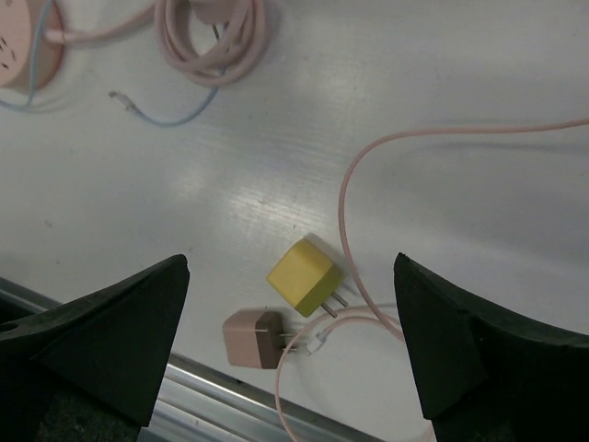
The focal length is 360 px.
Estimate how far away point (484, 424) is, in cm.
7.7
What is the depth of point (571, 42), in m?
0.22
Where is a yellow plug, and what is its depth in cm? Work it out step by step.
Pixel: (304, 274)
Opposite edges: (291, 304), (333, 262)
Apparent size = √((333 - 291)² + (304 - 262)²) = 59 px
True size ≈ 4.5 cm
Depth = focal length × true size / apparent size = 360 × 4.5 / 59 = 27.5 cm
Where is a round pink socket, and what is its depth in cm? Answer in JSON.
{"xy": [23, 46], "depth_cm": 29.6}
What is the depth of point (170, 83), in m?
0.30
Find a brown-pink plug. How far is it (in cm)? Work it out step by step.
Pixel: (253, 338)
Opposite edges: (224, 338), (284, 338)
Apparent size = 284 - 224 = 60 px
True size ≈ 5.0 cm
Depth = focal length × true size / apparent size = 360 × 5.0 / 60 = 30.0 cm
